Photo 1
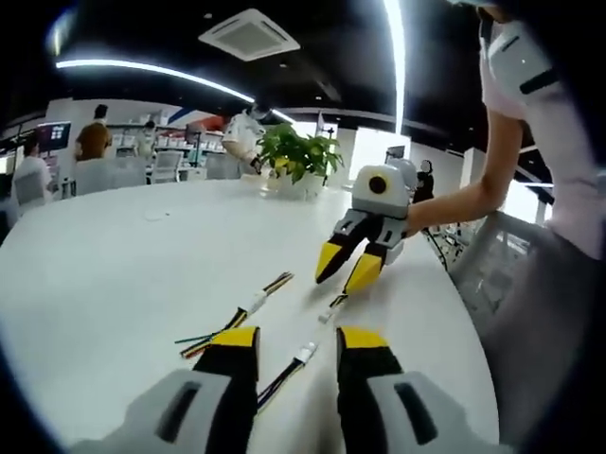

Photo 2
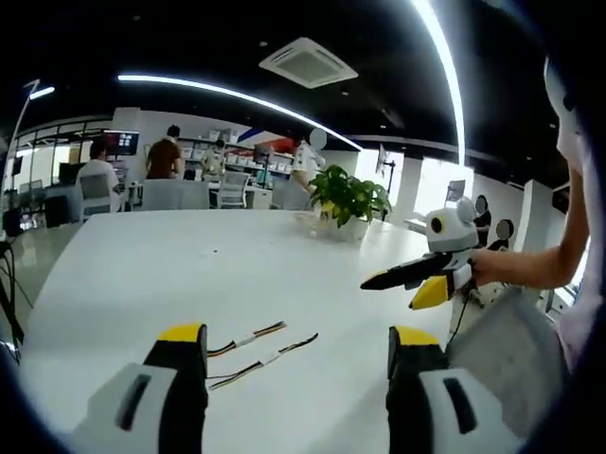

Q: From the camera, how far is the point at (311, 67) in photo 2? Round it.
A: roughly 199 cm
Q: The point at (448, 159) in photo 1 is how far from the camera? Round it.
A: roughly 421 cm
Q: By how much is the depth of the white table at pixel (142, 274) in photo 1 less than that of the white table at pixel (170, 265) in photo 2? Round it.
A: 23 cm
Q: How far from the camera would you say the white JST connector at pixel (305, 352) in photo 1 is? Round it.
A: roughly 13 cm
